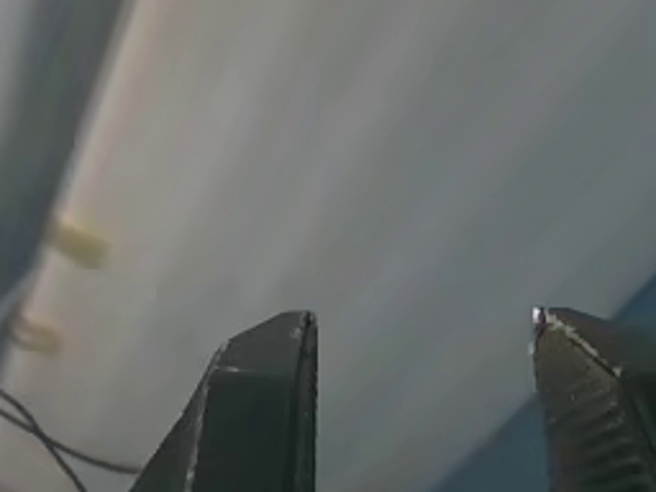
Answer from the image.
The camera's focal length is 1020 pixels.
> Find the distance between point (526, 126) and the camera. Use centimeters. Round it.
roughly 92 cm
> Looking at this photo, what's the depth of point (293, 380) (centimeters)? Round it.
roughly 8 cm
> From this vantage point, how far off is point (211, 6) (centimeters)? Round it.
roughly 88 cm
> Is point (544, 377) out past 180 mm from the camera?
nope
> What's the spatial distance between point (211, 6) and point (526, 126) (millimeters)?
roughly 304 mm
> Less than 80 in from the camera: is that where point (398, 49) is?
yep
